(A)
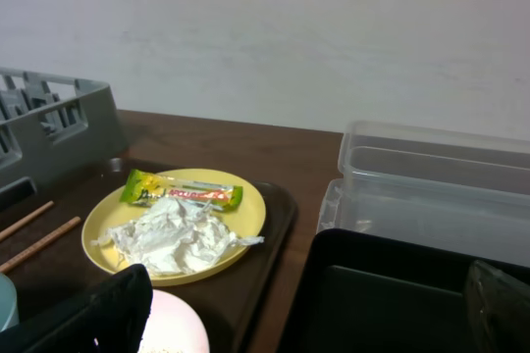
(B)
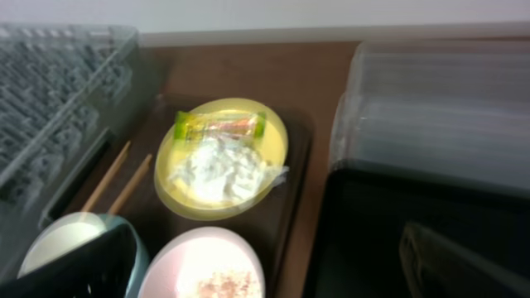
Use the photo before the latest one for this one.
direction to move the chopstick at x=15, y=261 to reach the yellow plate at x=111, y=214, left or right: right
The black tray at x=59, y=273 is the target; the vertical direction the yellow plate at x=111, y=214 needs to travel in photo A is down.
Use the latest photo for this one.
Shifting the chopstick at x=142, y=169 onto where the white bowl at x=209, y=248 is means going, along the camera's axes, 0.120 m right, 0.074 m down and 0.114 m back.
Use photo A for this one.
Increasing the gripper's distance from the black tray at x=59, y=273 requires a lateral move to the right.
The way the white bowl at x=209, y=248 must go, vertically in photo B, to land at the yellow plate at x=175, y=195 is up.
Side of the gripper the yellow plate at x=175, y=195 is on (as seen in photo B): left
